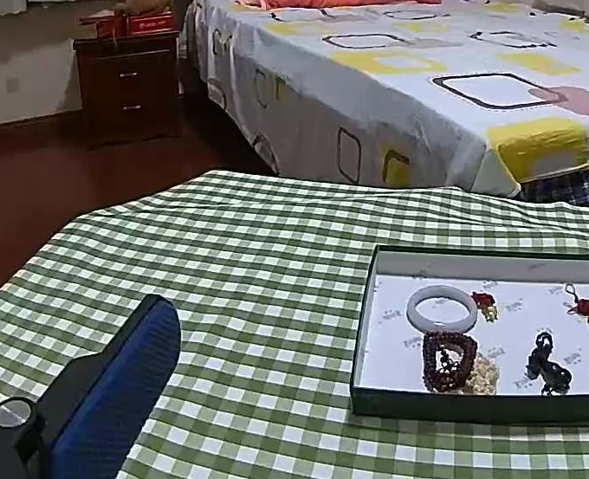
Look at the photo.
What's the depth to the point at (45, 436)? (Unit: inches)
Around 3.1 in.
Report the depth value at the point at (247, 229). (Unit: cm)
Around 67.5 cm.
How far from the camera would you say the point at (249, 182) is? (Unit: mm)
Around 839 mm.
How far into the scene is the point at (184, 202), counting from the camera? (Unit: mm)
Around 778 mm.
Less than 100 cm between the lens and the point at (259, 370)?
Yes.
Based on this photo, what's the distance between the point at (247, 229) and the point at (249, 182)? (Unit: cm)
Around 18.2 cm.
